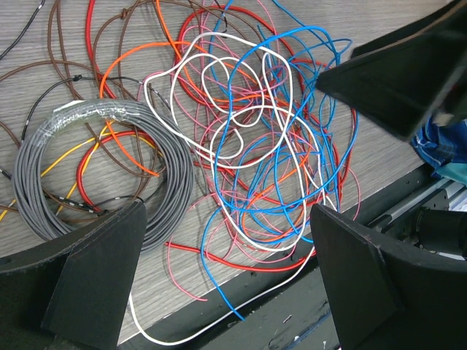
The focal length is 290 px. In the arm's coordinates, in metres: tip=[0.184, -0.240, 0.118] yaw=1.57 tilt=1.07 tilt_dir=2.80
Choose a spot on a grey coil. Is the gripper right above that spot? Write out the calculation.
Grey coil: at (36, 213)
Where the gripper would land: (169, 208)
Error right in the image ≈ -0.087 m
Error up in the image ≈ -0.003 m
Image right, in the arm's axes = (cos(yaw), sin(yaw)) = (cos(1.57), sin(1.57)) = (0.001, 1.000)
Image up, in the arm's axes = (-sin(yaw), cos(yaw)) = (-1.000, 0.001)
Move = error right * image right + error up * image up = -0.087 * (0.001, 1.000) + (-0.003) * (-1.000, 0.001) = (0.003, -0.087) m
Target = tip + move = (0.184, -0.240) + (0.003, -0.087) = (0.187, -0.327) m
Distance to move = sqrt(0.003^2 + (-0.087)^2) = 0.087 m
Lined up (within 0.02 m)? 0.087 >= 0.02, so no
